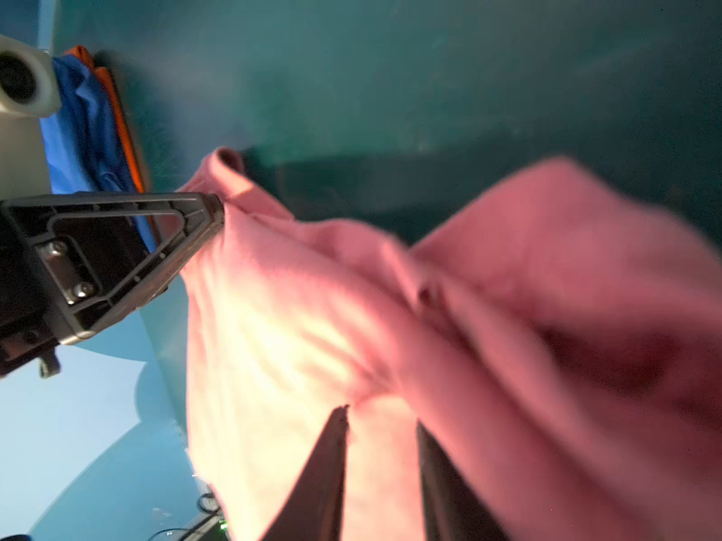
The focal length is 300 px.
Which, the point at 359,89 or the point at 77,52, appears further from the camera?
the point at 77,52

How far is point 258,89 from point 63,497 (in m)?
0.939

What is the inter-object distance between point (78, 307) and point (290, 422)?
0.110m

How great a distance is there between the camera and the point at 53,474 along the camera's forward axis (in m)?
0.652

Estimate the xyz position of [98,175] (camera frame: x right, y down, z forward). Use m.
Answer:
(-0.239, -0.082, 0.285)

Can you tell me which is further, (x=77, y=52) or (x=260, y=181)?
(x=77, y=52)

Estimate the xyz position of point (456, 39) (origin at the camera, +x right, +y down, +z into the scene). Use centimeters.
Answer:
(2.3, -5.1, 6.8)

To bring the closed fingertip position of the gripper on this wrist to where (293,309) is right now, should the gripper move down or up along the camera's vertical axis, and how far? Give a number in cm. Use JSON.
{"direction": "up", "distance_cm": 3.4}

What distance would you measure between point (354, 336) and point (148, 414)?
0.847m

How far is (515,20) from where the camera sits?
0.060 metres

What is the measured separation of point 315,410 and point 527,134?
0.107 metres

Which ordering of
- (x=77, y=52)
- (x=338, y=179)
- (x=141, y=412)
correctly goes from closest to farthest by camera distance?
(x=338, y=179) < (x=77, y=52) < (x=141, y=412)

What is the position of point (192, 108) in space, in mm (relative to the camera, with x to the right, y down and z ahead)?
(-98, -88, 177)

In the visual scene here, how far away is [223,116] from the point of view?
15.5 centimetres

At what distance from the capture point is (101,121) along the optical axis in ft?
0.901

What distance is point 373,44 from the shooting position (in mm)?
84

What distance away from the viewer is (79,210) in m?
0.149

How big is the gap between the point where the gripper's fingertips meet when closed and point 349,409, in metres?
0.012

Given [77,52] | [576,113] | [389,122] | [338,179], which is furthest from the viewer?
[77,52]

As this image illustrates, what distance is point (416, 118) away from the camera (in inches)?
3.23

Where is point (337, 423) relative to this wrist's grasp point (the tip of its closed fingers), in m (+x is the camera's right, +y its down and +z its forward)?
(-0.010, -0.007, -0.010)

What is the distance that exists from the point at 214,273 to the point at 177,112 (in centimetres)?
11.1

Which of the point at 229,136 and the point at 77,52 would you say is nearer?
the point at 229,136

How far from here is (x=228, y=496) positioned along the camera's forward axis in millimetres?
171

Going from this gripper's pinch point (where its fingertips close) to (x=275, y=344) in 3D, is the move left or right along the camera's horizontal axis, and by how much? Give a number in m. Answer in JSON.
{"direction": "left", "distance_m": 0.036}

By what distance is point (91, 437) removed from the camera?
673 mm

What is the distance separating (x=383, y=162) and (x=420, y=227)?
0.022m
